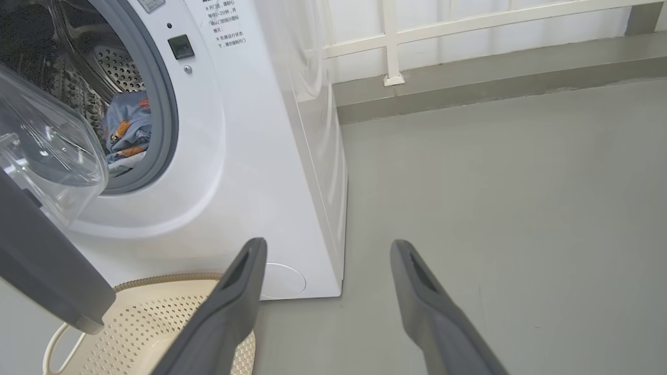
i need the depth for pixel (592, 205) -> About 56.9 centimetres.
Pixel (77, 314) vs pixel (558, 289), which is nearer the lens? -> Pixel (77, 314).
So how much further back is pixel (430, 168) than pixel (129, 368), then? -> About 27.6 centimetres.
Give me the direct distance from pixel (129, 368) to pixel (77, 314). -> About 43.2 centimetres.
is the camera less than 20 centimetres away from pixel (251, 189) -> No.
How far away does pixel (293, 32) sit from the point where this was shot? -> About 38.4 centimetres.
